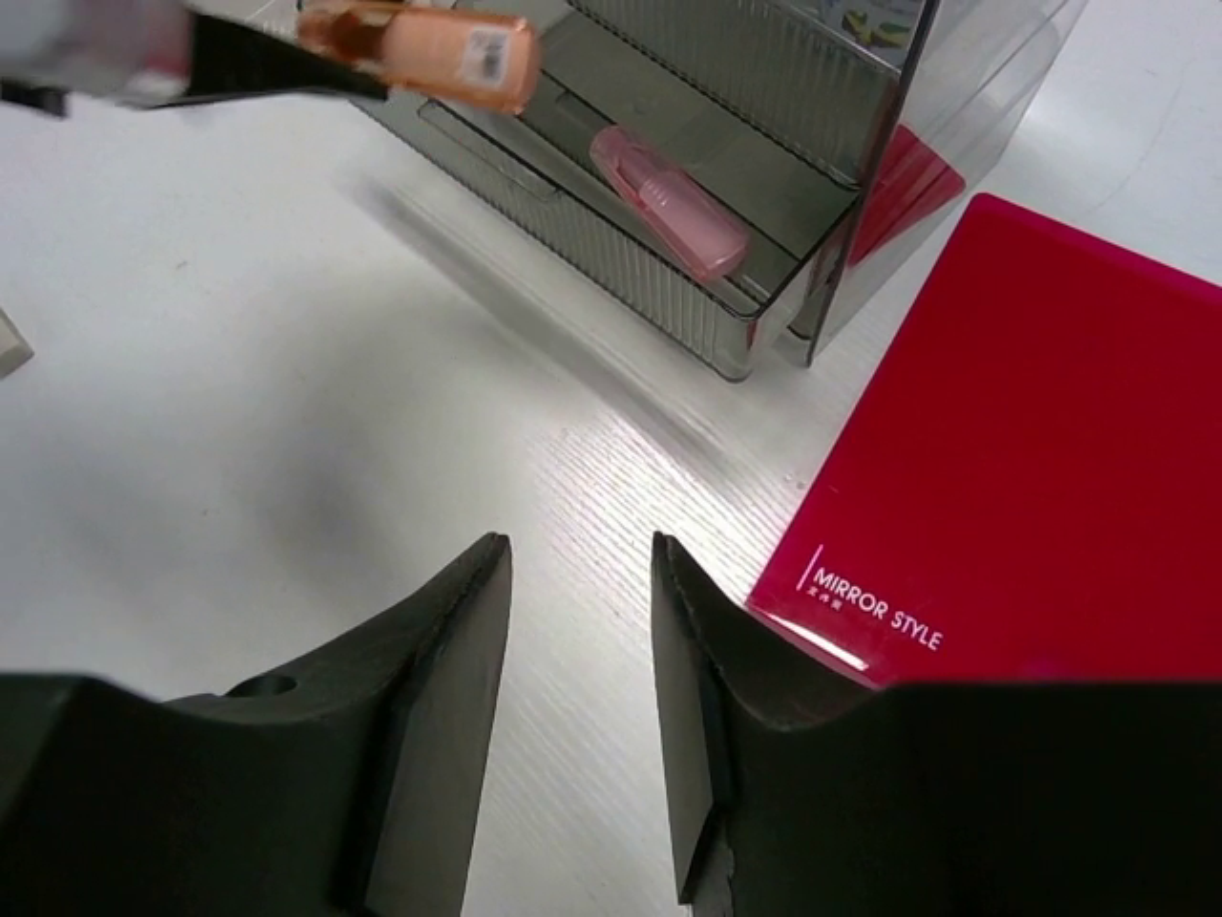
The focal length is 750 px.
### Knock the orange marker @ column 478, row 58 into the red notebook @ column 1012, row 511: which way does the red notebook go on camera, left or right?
Right.

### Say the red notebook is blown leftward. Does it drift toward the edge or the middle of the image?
The middle.

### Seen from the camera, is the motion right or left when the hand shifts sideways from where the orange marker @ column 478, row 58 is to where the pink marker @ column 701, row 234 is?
Right.

